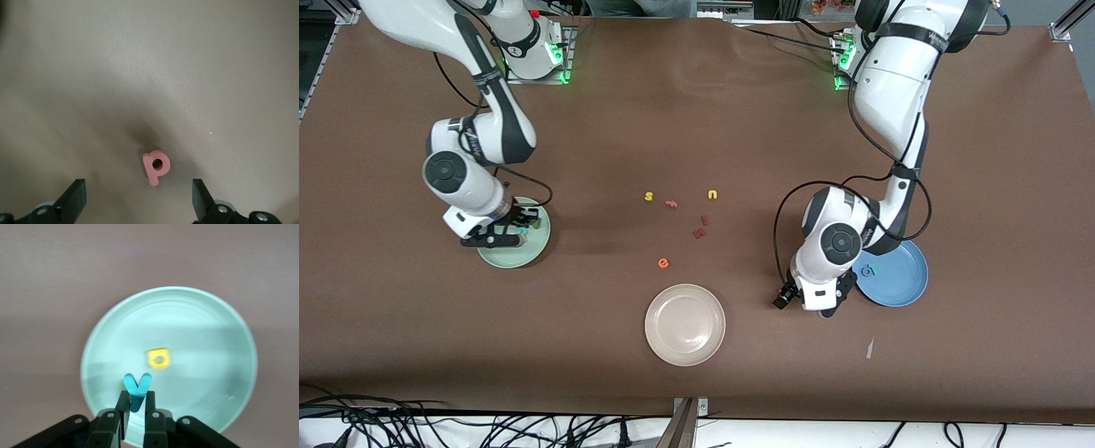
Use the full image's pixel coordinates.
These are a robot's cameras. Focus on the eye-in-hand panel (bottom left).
[request] Q: distance between the green plate at (x=210, y=341) and the yellow letter at (x=159, y=358)?
[reply] Just about 66 mm.
[request] Q: distance between pixel (x=201, y=348) and pixel (x=136, y=232)?
[reply] Just about 152 mm.
[request] Q: distance between pixel (x=117, y=262) and pixel (x=110, y=390)?
[reply] Just about 151 mm.
[request] Q: distance between pixel (x=285, y=266) and pixel (x=182, y=411)?
[reply] Just about 219 mm.
[request] the depth at the yellow letter at (x=159, y=358)?
[reply] The depth is 219 mm.
[request] If I'm looking through this camera, how far away is pixel (x=117, y=262)?
[reply] Roughly 201 mm from the viewpoint.
